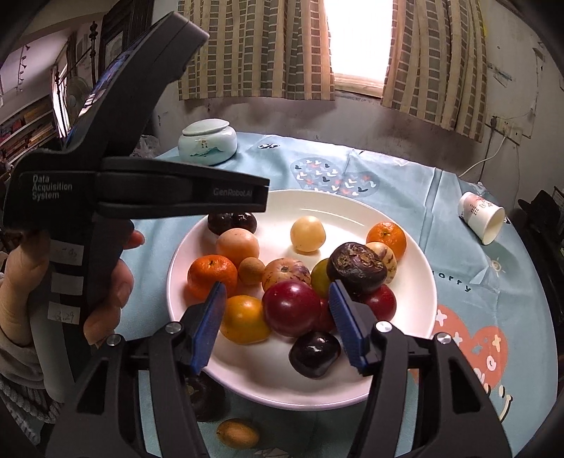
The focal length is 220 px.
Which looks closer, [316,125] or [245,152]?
[245,152]

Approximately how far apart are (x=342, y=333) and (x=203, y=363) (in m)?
0.07

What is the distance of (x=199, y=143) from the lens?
0.40m

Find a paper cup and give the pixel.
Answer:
(483, 217)

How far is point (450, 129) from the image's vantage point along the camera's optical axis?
54.1 cm

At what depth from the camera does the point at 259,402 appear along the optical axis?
9.9 centimetres

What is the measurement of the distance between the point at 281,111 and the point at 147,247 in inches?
37.47

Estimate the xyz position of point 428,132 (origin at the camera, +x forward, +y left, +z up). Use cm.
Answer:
(71.9, -65.8, 43.3)

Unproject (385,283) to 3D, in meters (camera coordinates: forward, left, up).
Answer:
(0.179, -0.098, -0.049)

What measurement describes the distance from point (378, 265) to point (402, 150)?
928mm

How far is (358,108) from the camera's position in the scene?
2.648ft

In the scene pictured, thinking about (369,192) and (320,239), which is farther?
(369,192)

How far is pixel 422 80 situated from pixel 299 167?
65.2 centimetres

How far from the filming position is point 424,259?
18.9cm

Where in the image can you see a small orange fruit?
[236,433]

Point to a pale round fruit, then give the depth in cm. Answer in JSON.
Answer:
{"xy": [307, 233], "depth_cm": 22.4}

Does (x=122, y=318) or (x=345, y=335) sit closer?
(x=345, y=335)

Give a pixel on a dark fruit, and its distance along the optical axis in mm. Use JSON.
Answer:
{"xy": [203, 396], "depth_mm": 106}

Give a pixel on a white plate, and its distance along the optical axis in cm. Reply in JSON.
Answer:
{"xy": [353, 211], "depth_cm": 26.9}

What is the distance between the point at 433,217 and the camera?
0.918 feet

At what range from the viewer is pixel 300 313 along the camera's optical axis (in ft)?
0.42

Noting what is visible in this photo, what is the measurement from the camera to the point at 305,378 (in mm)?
130

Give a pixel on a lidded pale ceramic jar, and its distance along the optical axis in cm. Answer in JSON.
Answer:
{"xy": [207, 142], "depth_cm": 39.8}
